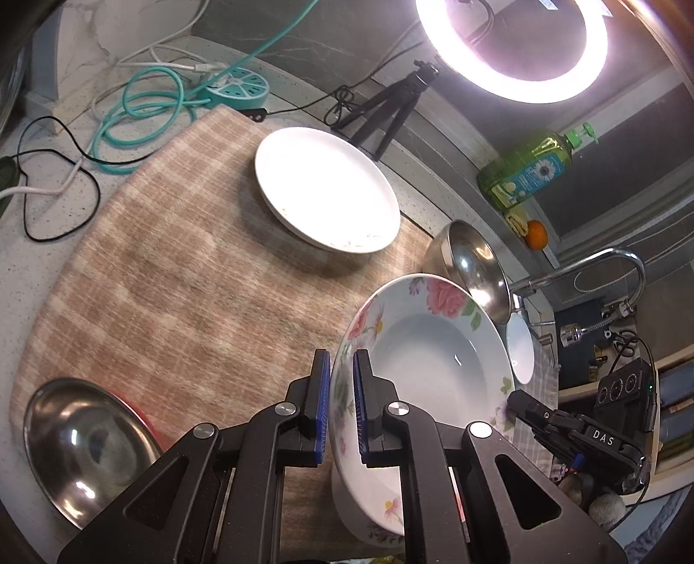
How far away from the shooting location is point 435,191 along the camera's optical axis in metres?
0.469

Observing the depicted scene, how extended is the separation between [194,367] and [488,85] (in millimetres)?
438

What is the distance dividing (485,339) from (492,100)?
51.1 cm

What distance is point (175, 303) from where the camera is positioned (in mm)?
177

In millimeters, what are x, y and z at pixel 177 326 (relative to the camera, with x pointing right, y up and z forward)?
(-125, -30, 172)

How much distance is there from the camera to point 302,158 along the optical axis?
0.291 metres

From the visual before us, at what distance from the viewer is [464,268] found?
0.340 meters

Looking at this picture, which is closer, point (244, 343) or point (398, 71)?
point (244, 343)

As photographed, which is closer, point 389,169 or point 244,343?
point 244,343

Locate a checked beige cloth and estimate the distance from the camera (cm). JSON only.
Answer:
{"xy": [182, 278], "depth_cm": 18.4}

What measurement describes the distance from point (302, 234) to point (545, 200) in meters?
0.709

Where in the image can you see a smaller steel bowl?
(83, 443)

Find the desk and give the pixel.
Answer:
(52, 269)

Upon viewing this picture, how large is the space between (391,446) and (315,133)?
0.330m

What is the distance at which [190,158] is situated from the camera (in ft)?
0.711

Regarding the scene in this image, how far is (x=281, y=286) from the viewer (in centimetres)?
22.8

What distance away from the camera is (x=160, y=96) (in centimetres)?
24.9

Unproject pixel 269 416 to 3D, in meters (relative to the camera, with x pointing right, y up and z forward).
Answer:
(-0.023, -0.040, 0.073)

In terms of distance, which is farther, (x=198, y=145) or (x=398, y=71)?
(x=398, y=71)

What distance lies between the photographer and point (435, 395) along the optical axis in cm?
17.8
